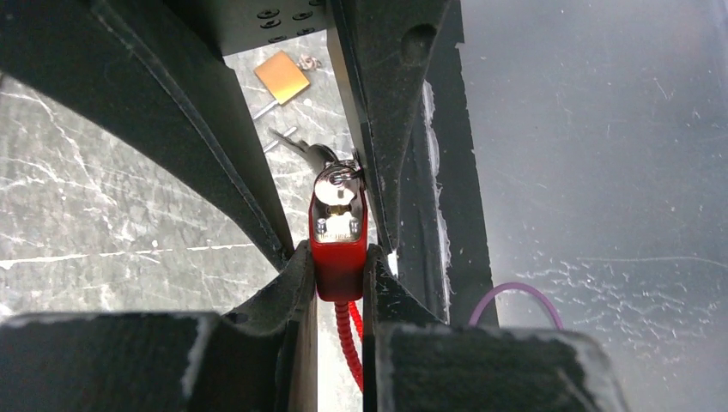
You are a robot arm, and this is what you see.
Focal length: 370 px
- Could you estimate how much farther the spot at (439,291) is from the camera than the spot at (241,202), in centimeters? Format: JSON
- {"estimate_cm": 32.2}
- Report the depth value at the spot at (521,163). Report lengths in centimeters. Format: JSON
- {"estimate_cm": 45.3}
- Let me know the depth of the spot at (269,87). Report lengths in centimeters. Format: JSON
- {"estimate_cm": 44.9}
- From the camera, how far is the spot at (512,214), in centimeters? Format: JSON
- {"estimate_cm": 44.0}
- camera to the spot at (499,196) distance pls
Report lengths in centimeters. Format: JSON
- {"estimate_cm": 44.4}
